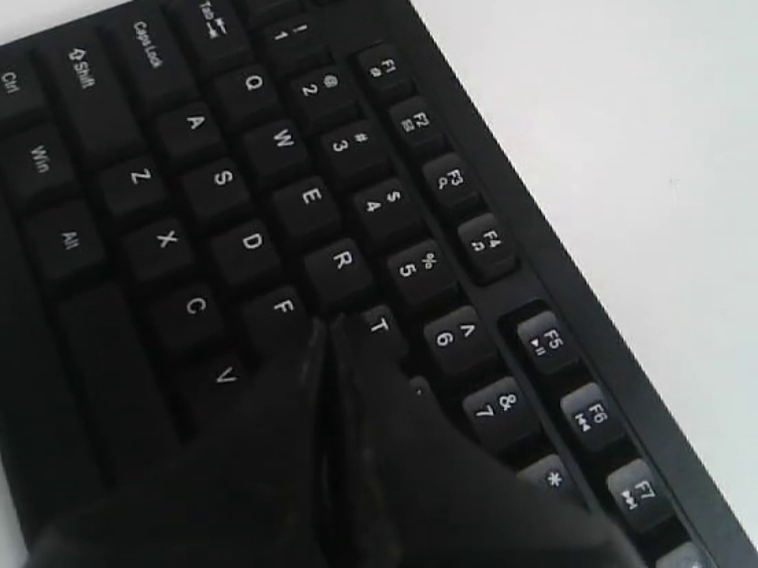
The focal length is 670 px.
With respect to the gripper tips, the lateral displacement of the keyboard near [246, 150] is 2 centimetres to the left.
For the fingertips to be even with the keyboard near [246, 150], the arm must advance 7 centimetres.
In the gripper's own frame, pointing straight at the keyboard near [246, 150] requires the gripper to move up.
